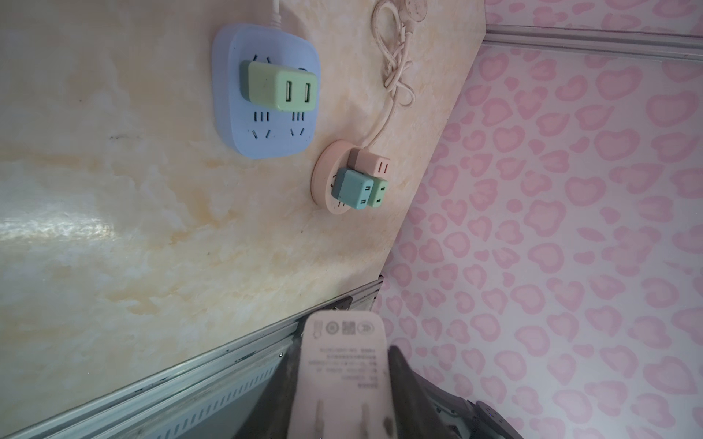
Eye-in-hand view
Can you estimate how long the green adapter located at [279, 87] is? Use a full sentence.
A ruler laid along the green adapter located at [279, 87] would read about 5.9 cm.

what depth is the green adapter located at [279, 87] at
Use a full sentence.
Measured from the camera, the green adapter located at [279, 87] is 16.8 cm away.

